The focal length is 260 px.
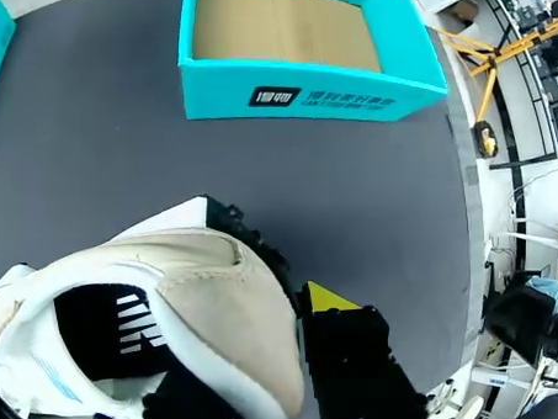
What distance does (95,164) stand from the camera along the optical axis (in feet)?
0.953

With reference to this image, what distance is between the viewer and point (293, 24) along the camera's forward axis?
0.376 meters

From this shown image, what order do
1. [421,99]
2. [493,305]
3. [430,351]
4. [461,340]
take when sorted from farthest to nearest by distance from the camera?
[493,305]
[461,340]
[430,351]
[421,99]

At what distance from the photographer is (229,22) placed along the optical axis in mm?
343

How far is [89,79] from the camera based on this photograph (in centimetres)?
28.3

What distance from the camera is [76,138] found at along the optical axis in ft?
0.921

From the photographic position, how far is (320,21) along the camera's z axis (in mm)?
392

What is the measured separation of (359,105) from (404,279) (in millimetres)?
317

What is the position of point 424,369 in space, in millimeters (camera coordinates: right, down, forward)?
(330, 381, 449)

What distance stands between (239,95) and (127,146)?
0.172 meters

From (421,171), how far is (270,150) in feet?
1.000

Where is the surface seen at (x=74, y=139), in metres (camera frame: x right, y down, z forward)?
(-0.299, -0.093, 0.279)

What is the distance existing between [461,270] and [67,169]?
78.1cm

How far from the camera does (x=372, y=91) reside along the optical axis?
0.971 feet

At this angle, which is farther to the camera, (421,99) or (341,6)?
(341,6)

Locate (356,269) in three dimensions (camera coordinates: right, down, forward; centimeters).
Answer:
(12.4, 9.8, 39.7)

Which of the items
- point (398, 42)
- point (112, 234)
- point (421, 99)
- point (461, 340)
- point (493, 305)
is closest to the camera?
point (112, 234)

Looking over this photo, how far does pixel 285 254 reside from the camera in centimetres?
36.5

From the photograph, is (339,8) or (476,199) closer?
(339,8)

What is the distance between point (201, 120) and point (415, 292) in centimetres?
48.3

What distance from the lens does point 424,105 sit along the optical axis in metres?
0.347

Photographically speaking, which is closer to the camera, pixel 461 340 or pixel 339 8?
pixel 339 8

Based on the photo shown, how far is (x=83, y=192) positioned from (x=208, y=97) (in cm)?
22.1
